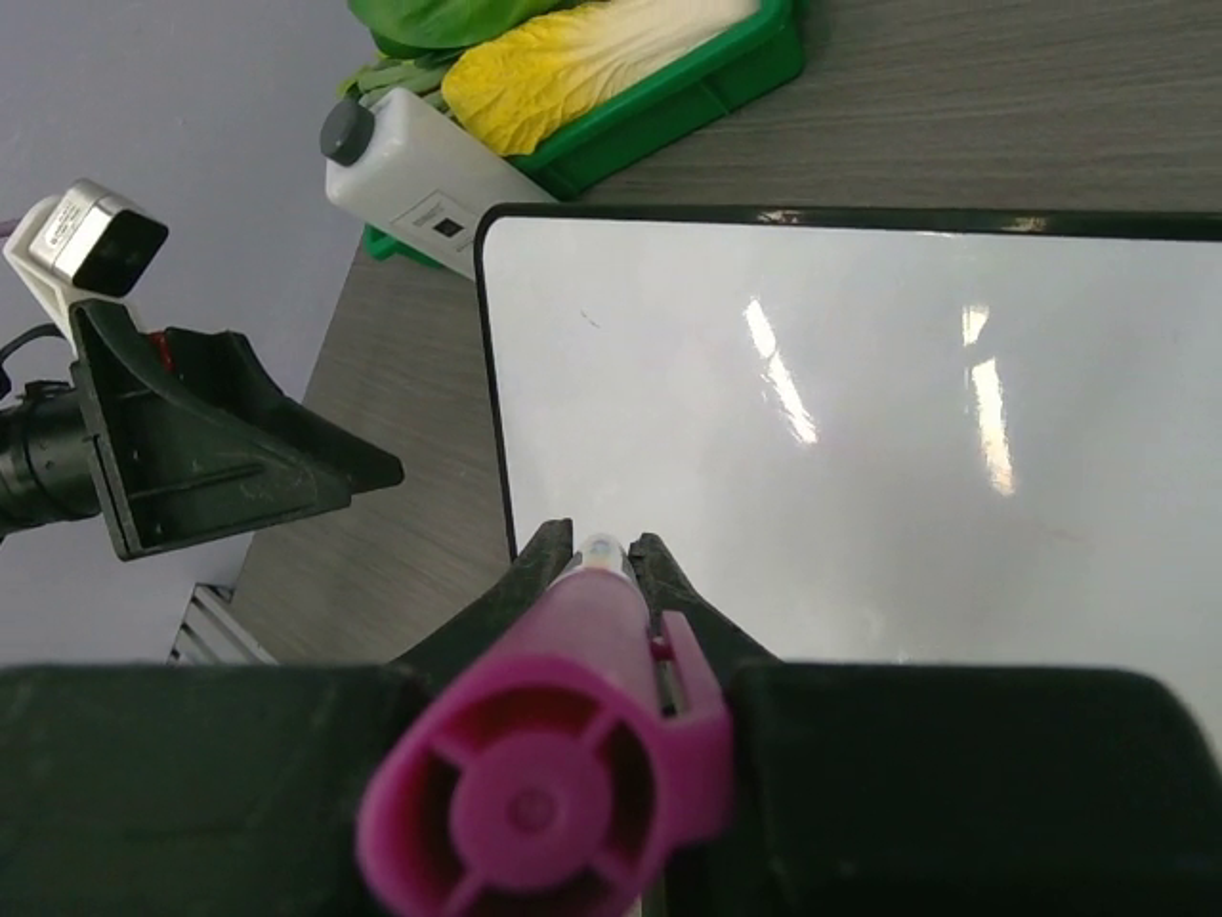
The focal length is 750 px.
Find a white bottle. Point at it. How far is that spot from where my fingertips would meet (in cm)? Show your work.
Where the fingertips would meet: at (599, 548), depth ≈ 14.9 cm
White bottle: at (409, 172), depth ≈ 43.0 cm
Ahead = object depth − fingertip depth = 43.0 − 14.9 = 28.1 cm
Right of the fingertips ≈ -11.5 cm
Down from the fingertips ≈ -18.2 cm
Distance = √(ahead² + right² + down²) = √(28.1² + (-11.5)² + (-18.2)²) = 35.4 cm
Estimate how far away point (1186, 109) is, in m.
0.32
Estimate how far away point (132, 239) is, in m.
0.34
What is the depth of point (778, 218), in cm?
21.7
